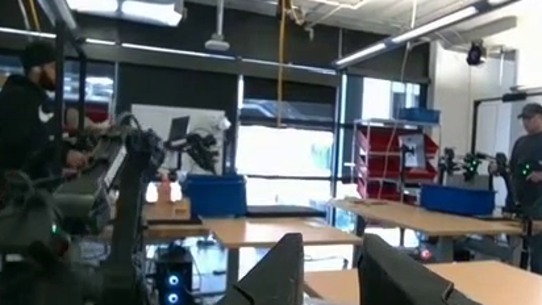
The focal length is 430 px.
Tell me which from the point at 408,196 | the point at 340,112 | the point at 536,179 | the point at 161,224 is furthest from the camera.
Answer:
the point at 340,112

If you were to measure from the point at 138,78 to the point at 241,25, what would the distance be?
133.9 cm

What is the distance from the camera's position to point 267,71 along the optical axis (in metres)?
5.171

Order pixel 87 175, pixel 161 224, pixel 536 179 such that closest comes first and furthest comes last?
pixel 87 175 < pixel 161 224 < pixel 536 179

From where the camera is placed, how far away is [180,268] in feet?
9.019

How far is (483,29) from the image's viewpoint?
489.3 cm

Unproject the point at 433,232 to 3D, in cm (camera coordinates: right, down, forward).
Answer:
(100.7, 49.1, 256.1)

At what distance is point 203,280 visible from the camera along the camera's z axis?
350.1 cm

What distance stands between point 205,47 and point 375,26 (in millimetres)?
2093

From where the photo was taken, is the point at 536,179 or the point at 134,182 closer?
the point at 134,182

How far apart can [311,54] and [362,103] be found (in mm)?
876

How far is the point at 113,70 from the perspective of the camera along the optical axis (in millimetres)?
4791

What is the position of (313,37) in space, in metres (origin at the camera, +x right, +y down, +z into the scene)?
(0.536, -1.413, 5.334)

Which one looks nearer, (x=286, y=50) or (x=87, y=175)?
(x=87, y=175)

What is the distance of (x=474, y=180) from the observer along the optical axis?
3.321 meters

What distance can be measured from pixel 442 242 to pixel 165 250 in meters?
1.846

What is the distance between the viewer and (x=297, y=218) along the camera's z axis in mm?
2762

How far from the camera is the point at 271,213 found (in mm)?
2770

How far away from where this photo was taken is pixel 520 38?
194.34 inches

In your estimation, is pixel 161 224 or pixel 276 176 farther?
pixel 276 176

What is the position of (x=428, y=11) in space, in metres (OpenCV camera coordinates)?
(1.773, -1.589, 4.786)

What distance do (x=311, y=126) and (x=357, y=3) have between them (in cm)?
149.2

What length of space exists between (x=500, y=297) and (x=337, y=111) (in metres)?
4.412
